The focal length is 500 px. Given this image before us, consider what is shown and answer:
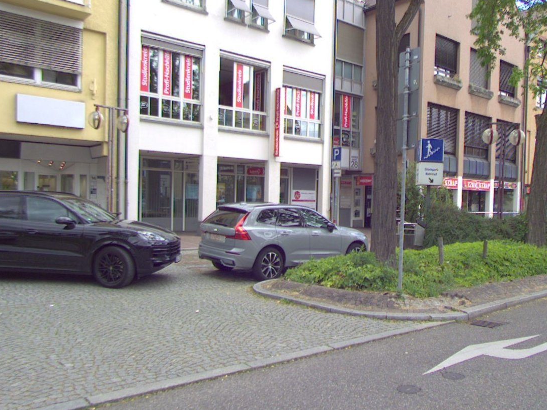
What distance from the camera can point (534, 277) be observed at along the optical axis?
9433 mm

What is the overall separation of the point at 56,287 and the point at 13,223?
4.74 feet

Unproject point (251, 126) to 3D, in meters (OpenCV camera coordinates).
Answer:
(-0.89, -3.13, 20.85)

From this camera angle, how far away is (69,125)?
16.4 meters

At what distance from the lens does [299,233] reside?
11.4 metres

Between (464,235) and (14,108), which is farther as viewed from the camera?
(14,108)

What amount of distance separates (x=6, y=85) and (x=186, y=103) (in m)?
6.40

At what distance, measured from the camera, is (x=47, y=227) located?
9636mm

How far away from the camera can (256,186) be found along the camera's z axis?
79.9ft

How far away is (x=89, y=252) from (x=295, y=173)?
1666 centimetres

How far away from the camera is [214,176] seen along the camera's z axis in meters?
23.3

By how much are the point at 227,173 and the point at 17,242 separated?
46.2 feet

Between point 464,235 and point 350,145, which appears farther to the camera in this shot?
point 350,145

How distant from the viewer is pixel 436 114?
26801 mm

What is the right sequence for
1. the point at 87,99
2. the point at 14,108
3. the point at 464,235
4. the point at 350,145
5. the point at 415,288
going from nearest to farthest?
the point at 415,288
the point at 464,235
the point at 14,108
the point at 87,99
the point at 350,145

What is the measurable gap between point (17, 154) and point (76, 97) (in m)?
3.13

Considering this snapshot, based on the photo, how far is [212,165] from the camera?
1958 cm

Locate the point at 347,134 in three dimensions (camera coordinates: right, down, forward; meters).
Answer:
(3.86, -3.52, 25.69)

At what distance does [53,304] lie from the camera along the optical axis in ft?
26.4

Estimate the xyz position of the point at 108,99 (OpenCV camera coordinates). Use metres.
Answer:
(-5.47, -3.40, 17.19)

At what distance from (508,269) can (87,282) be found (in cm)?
853

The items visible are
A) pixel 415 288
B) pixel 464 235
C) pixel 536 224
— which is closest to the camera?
pixel 415 288
